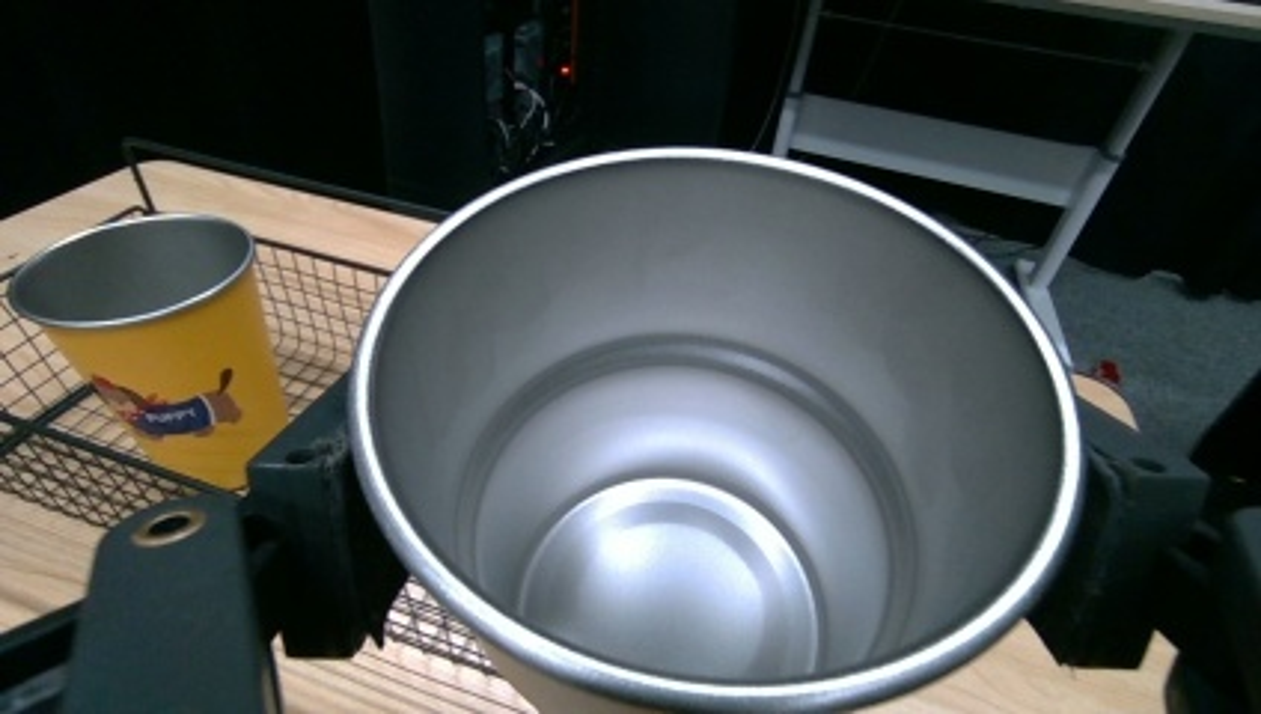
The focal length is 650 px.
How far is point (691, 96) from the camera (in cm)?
153.9
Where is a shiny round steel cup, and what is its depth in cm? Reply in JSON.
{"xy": [715, 420], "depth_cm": 12.7}
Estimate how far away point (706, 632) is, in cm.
11.1
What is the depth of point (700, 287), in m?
0.113
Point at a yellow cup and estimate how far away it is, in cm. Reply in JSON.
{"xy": [138, 293], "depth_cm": 29.8}
